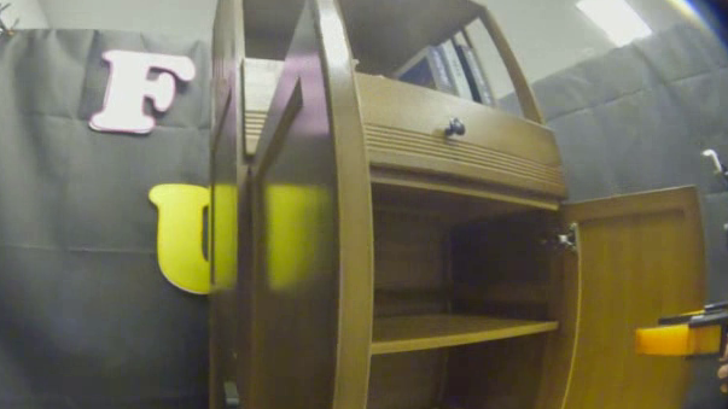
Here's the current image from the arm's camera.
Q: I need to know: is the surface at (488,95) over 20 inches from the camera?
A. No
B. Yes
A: B
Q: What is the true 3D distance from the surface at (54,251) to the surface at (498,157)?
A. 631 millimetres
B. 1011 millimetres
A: B
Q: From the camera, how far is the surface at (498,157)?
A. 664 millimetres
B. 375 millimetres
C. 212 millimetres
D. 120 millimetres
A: A
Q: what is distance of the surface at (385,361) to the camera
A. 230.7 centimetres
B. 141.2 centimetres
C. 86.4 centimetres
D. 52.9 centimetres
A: C
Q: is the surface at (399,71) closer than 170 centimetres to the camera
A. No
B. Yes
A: B
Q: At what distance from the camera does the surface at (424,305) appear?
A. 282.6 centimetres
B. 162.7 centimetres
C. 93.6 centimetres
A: C
